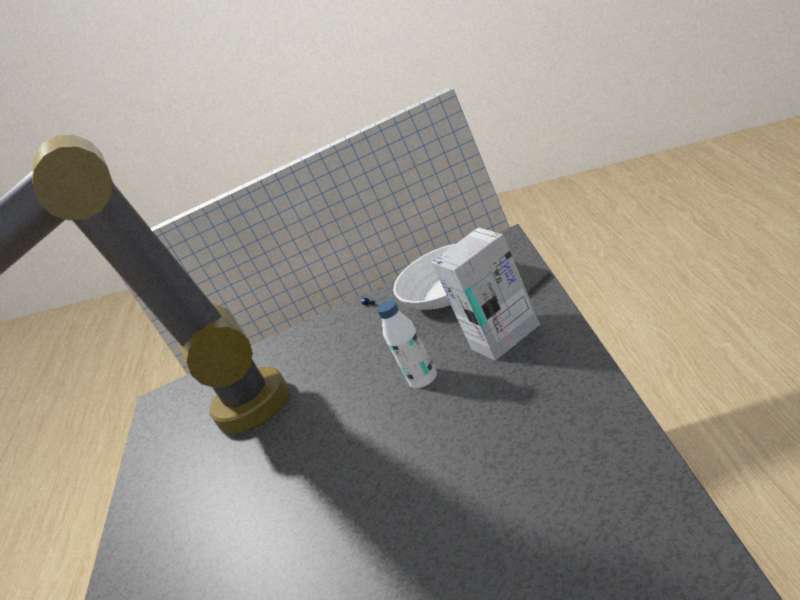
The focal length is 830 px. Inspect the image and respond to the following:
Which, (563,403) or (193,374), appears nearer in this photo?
(563,403)

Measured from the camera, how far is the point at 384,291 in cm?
157.8

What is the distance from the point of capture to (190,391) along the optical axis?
1569mm

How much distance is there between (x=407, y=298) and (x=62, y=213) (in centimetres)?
59.0

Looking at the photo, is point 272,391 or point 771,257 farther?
point 771,257

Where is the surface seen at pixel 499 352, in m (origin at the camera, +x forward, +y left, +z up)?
(1.245, -0.149, -0.079)

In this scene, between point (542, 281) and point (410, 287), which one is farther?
point (410, 287)

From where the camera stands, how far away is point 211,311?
4.332ft

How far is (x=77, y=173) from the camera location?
114.6cm

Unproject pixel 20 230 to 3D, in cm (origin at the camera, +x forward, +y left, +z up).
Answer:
(118.4, 54.0, 9.9)

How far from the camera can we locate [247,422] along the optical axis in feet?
4.46

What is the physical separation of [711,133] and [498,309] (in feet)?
8.74

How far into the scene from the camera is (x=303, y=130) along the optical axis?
4.03m

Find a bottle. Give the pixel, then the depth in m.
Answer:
(406, 345), 1.231 m

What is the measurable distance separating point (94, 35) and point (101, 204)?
325.0cm

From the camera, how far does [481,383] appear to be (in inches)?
47.80

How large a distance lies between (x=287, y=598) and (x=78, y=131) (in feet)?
12.87

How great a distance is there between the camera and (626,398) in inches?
41.79
